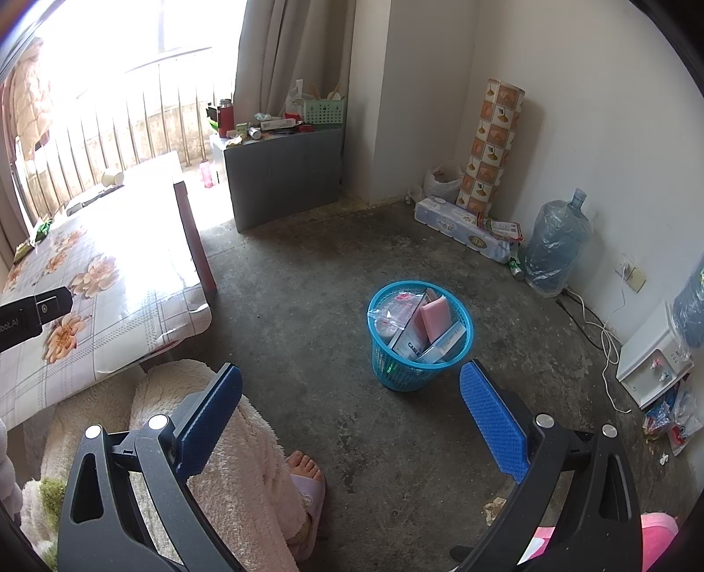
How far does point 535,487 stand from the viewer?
4.0 cm

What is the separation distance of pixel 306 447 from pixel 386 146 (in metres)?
1.25

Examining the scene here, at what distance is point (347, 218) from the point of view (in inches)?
50.04

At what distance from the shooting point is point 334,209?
1321 millimetres

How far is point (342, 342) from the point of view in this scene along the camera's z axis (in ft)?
2.59

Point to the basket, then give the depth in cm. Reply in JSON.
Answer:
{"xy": [418, 334], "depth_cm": 59.1}

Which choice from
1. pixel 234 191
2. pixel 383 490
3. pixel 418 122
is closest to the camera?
pixel 383 490

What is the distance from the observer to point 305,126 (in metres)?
1.02

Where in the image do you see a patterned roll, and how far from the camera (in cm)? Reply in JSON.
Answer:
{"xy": [491, 145], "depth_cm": 97.5}

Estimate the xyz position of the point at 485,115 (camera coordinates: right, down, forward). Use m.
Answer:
(0.610, -0.791, 0.916)

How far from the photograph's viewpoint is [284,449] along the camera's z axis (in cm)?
55.9

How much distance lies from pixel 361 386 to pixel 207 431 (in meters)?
0.66

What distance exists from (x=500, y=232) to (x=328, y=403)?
1.05m

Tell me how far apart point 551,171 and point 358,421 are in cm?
133.3

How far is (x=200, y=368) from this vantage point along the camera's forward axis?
26.8 centimetres

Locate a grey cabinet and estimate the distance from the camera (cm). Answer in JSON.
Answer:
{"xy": [286, 175], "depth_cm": 110.0}

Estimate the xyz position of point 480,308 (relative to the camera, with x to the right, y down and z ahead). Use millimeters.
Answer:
(483, 66, 918)

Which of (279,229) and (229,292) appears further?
(279,229)

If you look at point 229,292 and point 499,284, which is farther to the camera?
point 499,284

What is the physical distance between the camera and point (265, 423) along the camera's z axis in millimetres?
286
